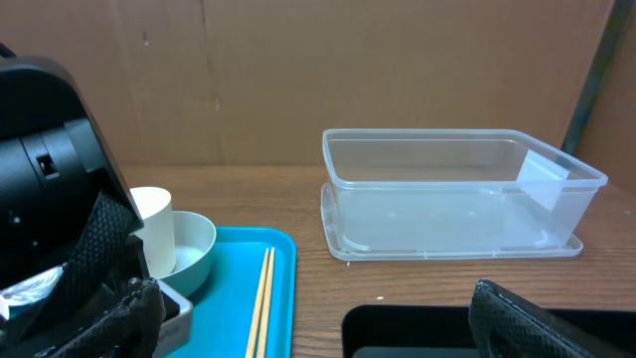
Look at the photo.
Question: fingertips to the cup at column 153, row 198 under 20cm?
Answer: Nope

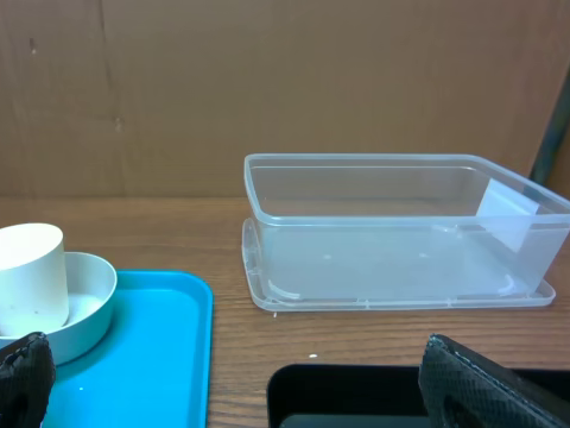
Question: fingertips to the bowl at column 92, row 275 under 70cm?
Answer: Yep

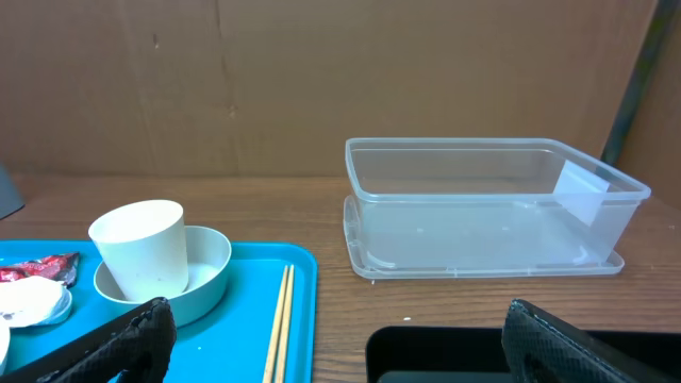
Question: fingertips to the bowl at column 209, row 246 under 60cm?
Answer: Yep

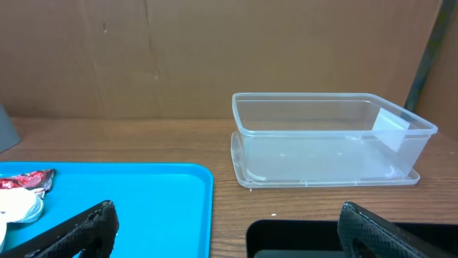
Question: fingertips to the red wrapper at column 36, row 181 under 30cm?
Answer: Nope

